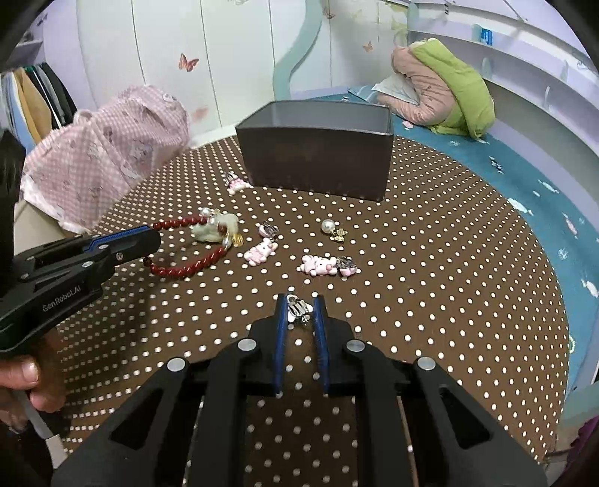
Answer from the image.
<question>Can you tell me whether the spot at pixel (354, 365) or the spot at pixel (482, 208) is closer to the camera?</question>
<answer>The spot at pixel (354, 365).</answer>
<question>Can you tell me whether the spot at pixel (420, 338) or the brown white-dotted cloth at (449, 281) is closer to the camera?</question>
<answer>The spot at pixel (420, 338).</answer>
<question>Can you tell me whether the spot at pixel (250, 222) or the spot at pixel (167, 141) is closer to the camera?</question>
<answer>The spot at pixel (250, 222).</answer>
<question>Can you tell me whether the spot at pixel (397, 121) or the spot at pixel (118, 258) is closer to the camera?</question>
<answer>The spot at pixel (118, 258).</answer>
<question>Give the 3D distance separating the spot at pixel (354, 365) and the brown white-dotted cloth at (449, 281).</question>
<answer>12.2 cm.</answer>
